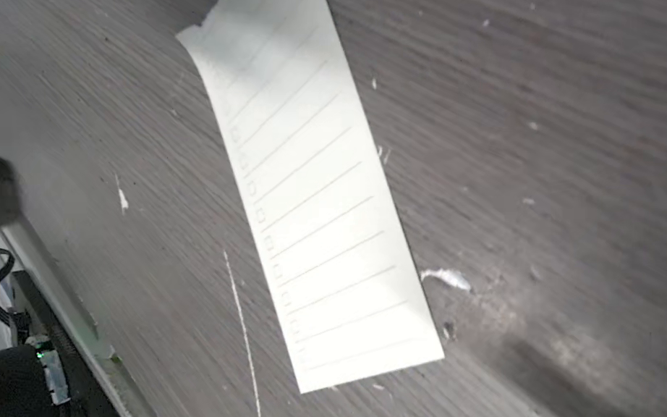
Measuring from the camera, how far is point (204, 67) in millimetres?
198

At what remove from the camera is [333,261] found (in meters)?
0.156

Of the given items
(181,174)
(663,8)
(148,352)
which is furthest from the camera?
(148,352)

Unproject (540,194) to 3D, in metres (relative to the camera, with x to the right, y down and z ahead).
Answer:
(0.045, -0.003, 0.101)

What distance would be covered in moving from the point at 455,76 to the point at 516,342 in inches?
2.40

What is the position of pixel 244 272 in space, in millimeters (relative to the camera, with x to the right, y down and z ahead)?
(-33, 24, 196)

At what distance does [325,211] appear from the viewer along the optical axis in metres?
0.156

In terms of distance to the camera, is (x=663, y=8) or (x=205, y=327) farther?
(x=205, y=327)

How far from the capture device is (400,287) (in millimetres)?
135

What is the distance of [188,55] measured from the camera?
0.206 meters

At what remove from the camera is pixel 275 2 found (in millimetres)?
162

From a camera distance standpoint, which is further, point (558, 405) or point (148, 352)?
point (148, 352)

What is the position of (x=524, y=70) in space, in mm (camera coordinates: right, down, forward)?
(41, -27, 102)

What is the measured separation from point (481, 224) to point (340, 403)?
82mm

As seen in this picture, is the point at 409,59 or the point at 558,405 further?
the point at 409,59

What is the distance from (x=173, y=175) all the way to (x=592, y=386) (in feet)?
0.617

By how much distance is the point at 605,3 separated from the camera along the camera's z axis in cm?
8.9

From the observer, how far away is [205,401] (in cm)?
23.7

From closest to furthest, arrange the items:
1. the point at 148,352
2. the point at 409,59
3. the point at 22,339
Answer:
the point at 409,59 < the point at 148,352 < the point at 22,339

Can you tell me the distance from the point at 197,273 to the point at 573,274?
0.168 metres

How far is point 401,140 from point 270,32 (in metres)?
0.062

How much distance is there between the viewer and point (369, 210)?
0.463ft
